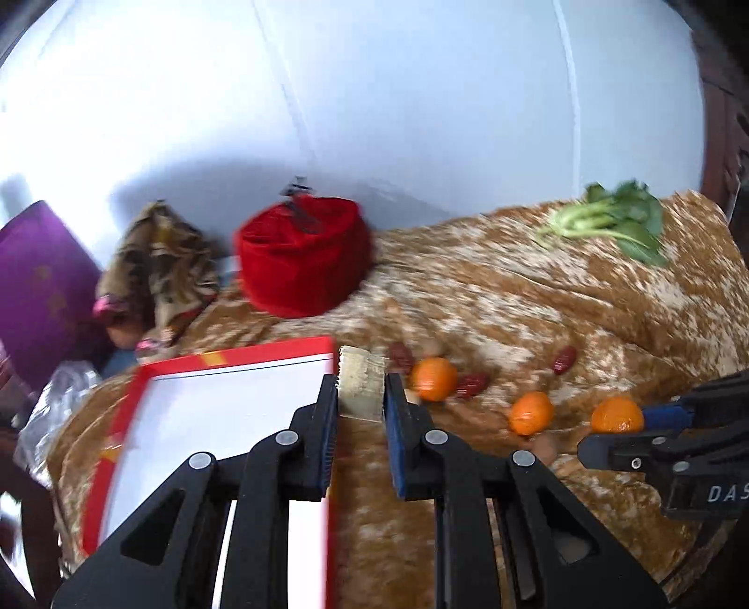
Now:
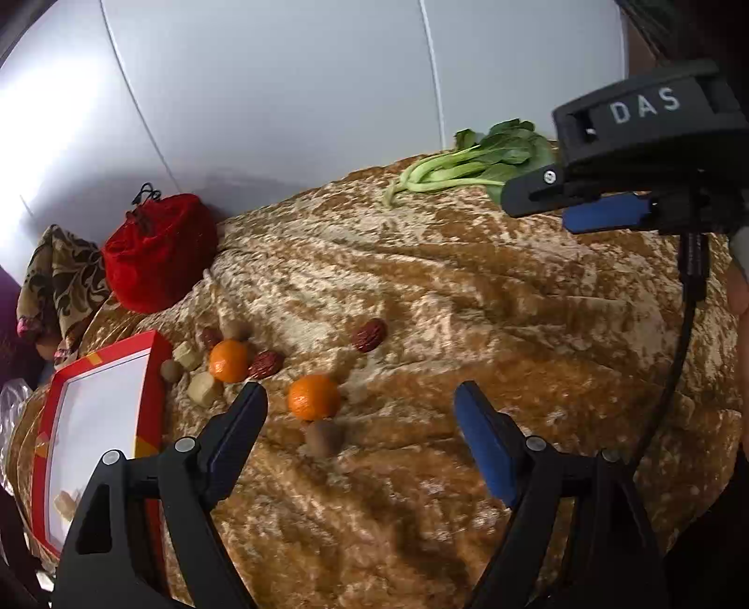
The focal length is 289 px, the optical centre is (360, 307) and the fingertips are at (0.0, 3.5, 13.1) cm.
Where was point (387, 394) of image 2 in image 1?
[583, 410]
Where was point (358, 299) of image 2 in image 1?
[546, 328]
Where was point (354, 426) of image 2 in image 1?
[563, 437]
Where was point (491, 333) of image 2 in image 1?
[653, 362]
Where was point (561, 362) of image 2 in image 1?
[693, 383]
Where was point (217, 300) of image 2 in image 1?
[400, 314]
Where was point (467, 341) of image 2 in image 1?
[637, 367]
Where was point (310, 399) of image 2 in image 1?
[536, 415]
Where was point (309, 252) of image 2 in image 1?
[496, 279]
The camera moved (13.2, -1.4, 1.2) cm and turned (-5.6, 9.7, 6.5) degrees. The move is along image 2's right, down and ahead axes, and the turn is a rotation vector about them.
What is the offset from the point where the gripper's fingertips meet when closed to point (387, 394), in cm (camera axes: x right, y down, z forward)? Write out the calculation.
In image 1: (583, 410)
Lens distortion: too large to triangulate
Depth by eye ≈ 18.5 cm
Right of the camera = (x - centre x) * depth / focal length = (387 - 360) * 18.5 / 289 = 1.7 cm
Down from the camera = (y - centre y) * depth / focal length = (394 - 307) * 18.5 / 289 = 5.6 cm
Offset = (right, down, depth) - fingertips = (1.7, 5.6, 18.5) - (0.0, 3.5, 13.1) = (1.7, 2.1, 5.4) cm
Is that point where the fingertips would close? no
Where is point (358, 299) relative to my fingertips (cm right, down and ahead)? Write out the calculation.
In image 1: (546, 328)
Lens distortion: too large to triangulate
Depth by eye ≈ 23.9 cm
Right of the camera = (x - centre x) * depth / focal length = (358 - 360) * 23.9 / 289 = -0.2 cm
Down from the camera = (y - centre y) * depth / focal length = (299 - 307) * 23.9 / 289 = -0.7 cm
Offset = (right, down, depth) - fingertips = (-0.2, -0.7, 23.9) - (0.0, 3.5, 13.1) = (-0.2, -4.2, 10.8) cm
Is that point where the fingertips would close? no
